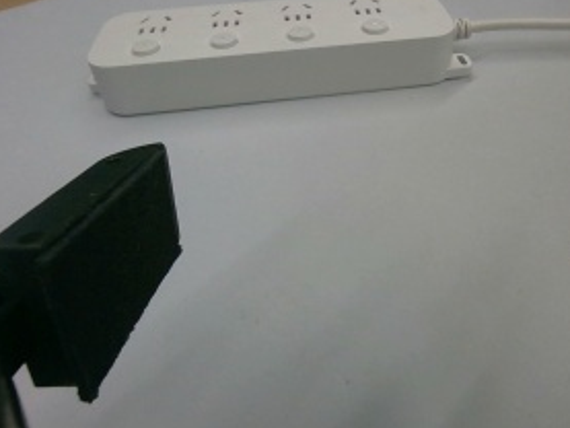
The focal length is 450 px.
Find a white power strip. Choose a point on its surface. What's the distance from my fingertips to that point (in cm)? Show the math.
Where the fingertips would meet: pixel (385, 191), depth ≈ 11.2 cm
White power strip: pixel (276, 48), depth ≈ 24.0 cm
Ahead = object depth − fingertip depth = 24.0 − 11.2 = 12.8 cm
Right of the fingertips ≈ -4.7 cm
Down from the fingertips ≈ -7.5 cm
Total distance = √(ahead² + right² + down²) = √(12.8² + (-4.7)² + (-7.5)²) = 15.6 cm
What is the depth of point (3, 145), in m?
0.24
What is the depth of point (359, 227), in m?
0.19
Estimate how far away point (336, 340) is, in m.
0.15
